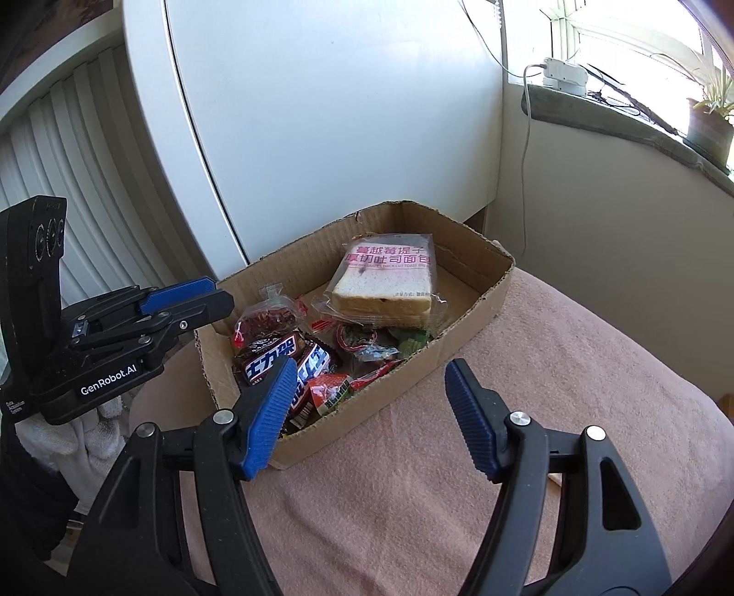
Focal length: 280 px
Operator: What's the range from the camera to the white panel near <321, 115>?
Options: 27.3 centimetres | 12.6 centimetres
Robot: 27.3 centimetres
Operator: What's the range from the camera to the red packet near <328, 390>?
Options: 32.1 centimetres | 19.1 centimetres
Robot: 19.1 centimetres
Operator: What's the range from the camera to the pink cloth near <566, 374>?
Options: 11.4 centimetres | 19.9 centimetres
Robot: 19.9 centimetres
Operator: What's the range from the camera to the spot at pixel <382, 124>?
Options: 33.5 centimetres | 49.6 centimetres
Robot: 33.5 centimetres
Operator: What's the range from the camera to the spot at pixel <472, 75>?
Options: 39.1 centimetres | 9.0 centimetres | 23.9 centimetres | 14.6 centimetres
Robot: 39.1 centimetres
